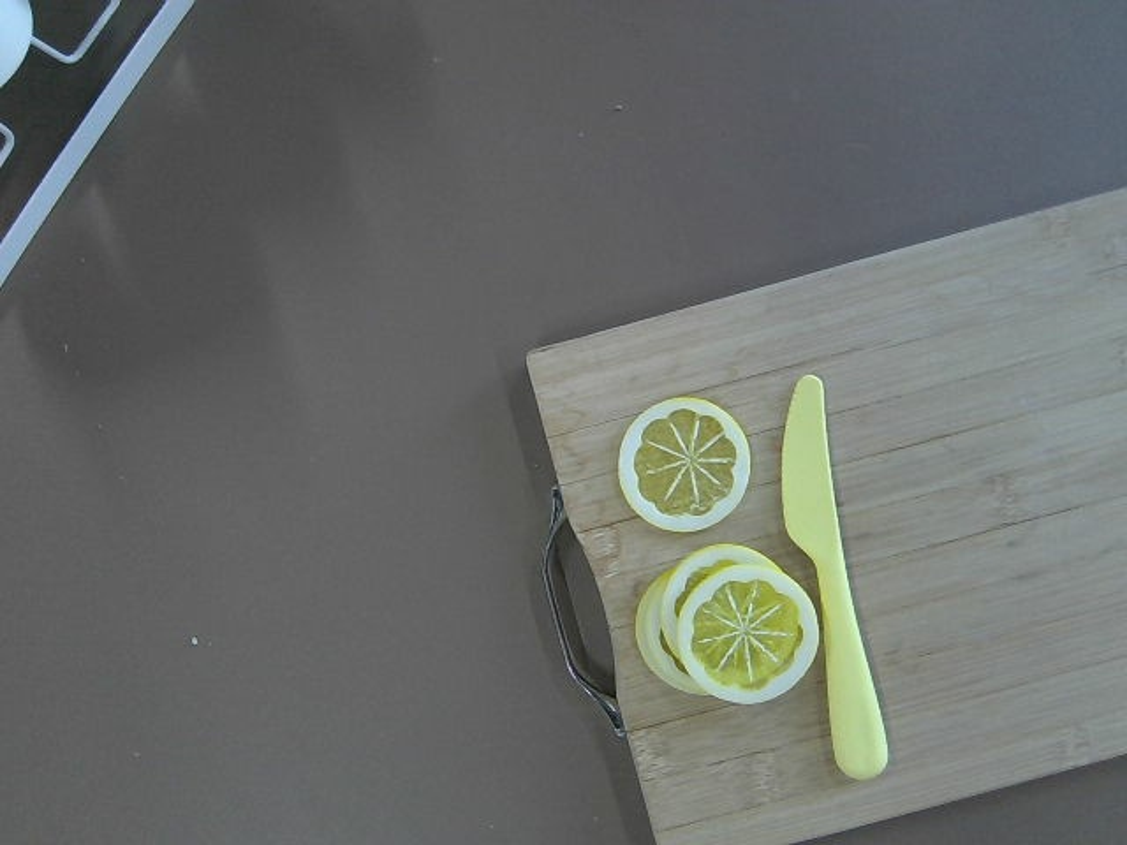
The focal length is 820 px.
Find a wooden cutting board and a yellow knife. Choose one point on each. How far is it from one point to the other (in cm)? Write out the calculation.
Wooden cutting board: pixel (988, 439), depth ≈ 35.9 cm
Yellow knife: pixel (830, 583), depth ≈ 35.2 cm
Difference across the image ≈ 9.5 cm
Depth difference = 35.9 - 35.2 = 0.7 cm
Distance = √(difference across the image² + depth difference²) = √(9.5² + 0.7²) = 9.5 cm
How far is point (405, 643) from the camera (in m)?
0.38
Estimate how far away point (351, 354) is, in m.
0.39
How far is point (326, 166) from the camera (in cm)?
39.0
